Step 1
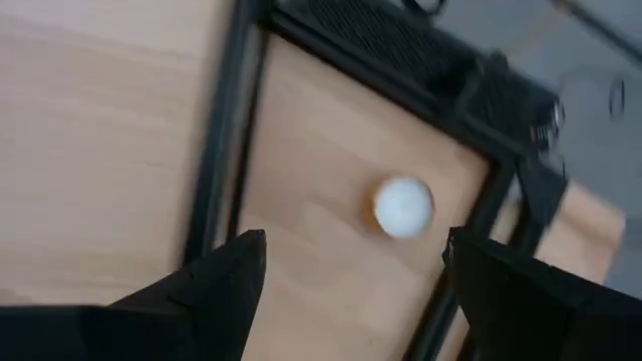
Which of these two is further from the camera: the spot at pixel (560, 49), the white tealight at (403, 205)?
The spot at pixel (560, 49) is further.
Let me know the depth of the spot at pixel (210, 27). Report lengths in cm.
That's 14.7 cm.
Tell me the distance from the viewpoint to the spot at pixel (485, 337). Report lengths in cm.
I'd say 8.3 cm.
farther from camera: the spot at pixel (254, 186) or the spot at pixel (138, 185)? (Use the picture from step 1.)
My answer is the spot at pixel (254, 186).
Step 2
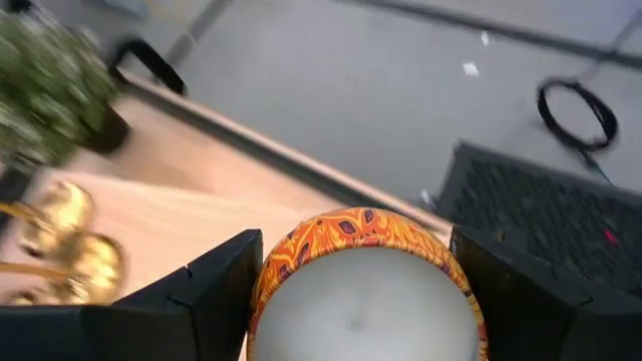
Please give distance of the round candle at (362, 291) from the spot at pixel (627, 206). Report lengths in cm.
About 71.6 cm, straight-line.
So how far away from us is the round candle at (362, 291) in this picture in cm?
The camera is 7.1 cm from the round candle at (362, 291).
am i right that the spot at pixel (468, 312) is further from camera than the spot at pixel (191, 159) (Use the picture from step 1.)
No.
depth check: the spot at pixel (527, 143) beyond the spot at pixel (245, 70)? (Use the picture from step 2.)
No.
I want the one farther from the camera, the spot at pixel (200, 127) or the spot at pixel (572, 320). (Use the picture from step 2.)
The farther one is the spot at pixel (200, 127).
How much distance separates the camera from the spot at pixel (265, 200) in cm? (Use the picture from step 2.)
41.5 cm from the camera.
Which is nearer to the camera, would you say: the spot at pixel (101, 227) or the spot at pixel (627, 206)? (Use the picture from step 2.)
the spot at pixel (101, 227)
